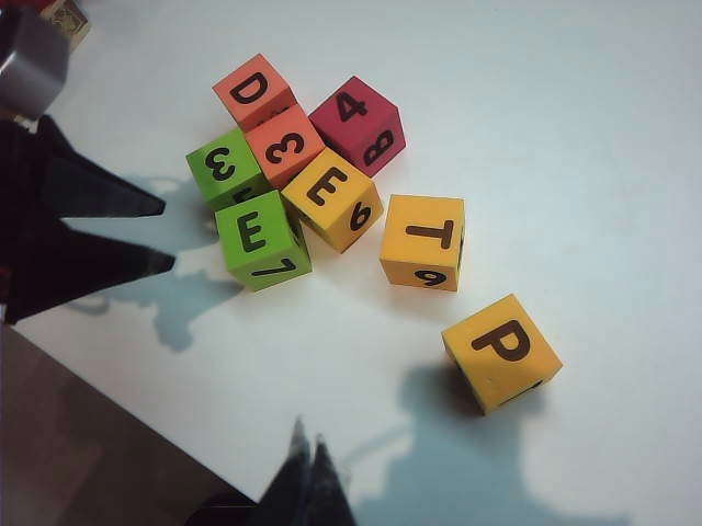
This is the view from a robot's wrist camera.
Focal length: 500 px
Work out how far left or right the red block at <357, 121> is from the claw. Answer in m.
0.002 to the right
Work out how far left or right the green D-and-E cube at <264, 247> is from the claw. Answer in m.
0.062 to the left
By how much should the gripper move forward to bring its tips level with the red block at <357, 121>? Answer in m. Just the number.
0.314
